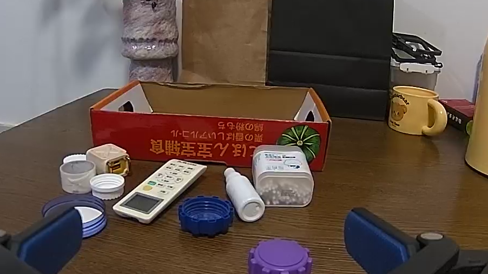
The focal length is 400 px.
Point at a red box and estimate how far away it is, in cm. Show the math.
Position in the image: (221, 124)
Endpoints: (90, 117), (329, 130)
Span in the image = √((329 - 90)² + (130 - 117)²) = 239 px
Actual span ≈ 33.1 cm
Depth = focal length · actual span / span in the image = 400 · 33.1 / 239 = 55.4 cm
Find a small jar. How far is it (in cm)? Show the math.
Position in the image: (281, 169)
Endpoints: (253, 176), (311, 176)
Span in the image = 311 - 253 = 58 px
Actual span ≈ 6.5 cm
Depth = focal length · actual span / span in the image = 400 · 6.5 / 58 = 44.8 cm
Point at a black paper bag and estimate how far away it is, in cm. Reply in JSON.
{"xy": [332, 8], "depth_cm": 78.0}
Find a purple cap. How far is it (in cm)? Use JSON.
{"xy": [278, 262], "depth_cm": 31.3}
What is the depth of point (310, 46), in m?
0.808
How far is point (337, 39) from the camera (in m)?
0.790
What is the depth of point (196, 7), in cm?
92.0
